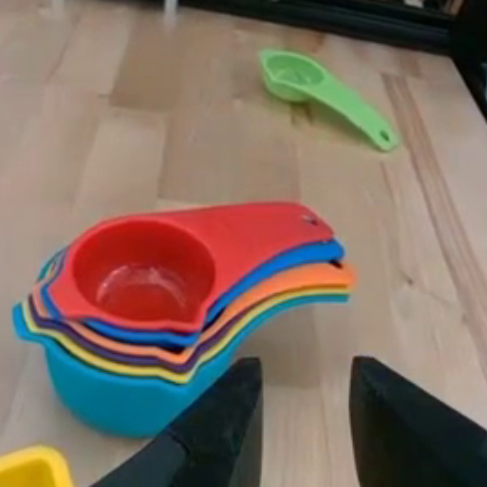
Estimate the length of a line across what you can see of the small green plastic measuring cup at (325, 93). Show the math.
Physical span ≈ 12.2 cm
Endpoints: (260, 60), (391, 127)
Span in the image = √((391 − 260)² + (127 − 60)²) = 147 px
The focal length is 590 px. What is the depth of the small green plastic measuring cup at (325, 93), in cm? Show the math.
Distance from the camera = focal length × physical span / span in the image = 590 × 12.2 / 147 = 49.0 cm
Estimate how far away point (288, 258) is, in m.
0.258
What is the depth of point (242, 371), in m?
0.098
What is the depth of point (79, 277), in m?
0.227
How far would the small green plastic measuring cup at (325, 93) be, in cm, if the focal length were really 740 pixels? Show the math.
Distance from the camera = focal length × physical span / span in the image = 740 × 12.2 / 147 = 61.4 cm
